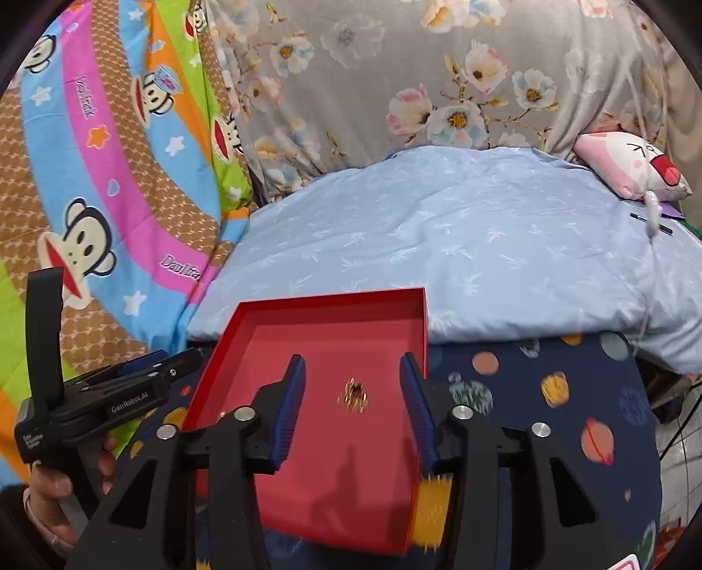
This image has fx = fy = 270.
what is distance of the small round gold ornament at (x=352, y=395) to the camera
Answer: It's roughly 0.260 m from the lens.
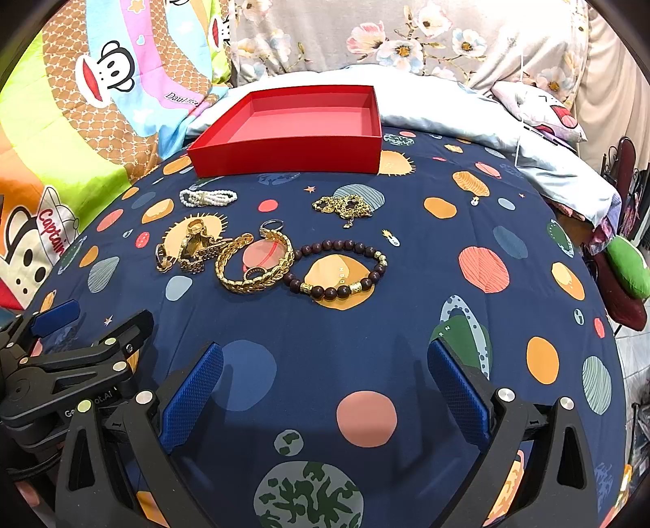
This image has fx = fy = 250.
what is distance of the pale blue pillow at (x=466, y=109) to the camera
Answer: It's roughly 0.542 m from the lens.
